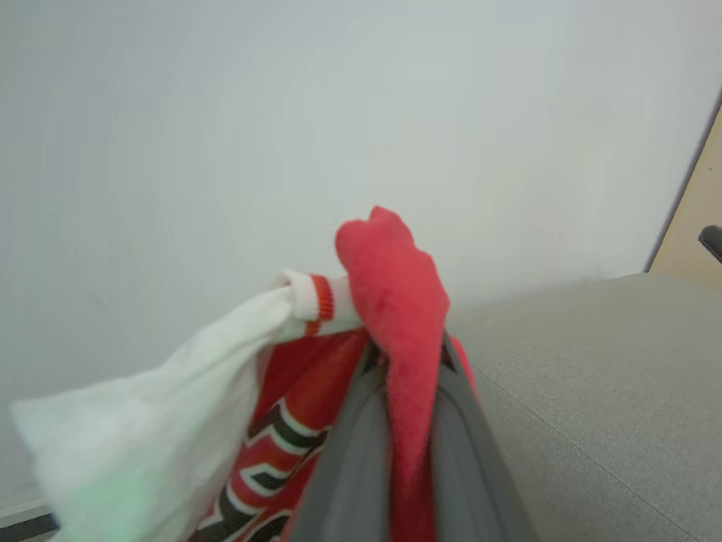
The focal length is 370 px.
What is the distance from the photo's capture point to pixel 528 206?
87.3 cm

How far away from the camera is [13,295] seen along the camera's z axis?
1.401ft

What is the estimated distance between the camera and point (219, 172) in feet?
1.60

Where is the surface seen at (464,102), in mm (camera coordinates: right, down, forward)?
(185, -306, 647)

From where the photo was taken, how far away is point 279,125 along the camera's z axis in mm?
503

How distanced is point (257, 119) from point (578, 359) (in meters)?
0.58

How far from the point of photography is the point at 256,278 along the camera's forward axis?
22.69 inches

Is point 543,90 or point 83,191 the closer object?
point 83,191

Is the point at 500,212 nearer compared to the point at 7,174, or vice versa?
the point at 7,174

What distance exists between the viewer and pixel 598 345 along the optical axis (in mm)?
580

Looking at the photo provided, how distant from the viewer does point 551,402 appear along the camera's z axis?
0.47 metres

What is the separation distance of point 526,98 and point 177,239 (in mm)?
691

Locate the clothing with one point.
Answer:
[392, 264]

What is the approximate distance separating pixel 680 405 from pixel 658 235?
1120 mm

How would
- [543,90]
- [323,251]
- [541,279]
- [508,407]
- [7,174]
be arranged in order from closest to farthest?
[7,174] < [508,407] < [323,251] < [543,90] < [541,279]

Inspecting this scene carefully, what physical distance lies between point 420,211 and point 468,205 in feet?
0.43

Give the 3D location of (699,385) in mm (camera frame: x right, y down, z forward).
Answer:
(505, 173, 500)

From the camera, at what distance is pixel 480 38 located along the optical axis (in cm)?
60.8
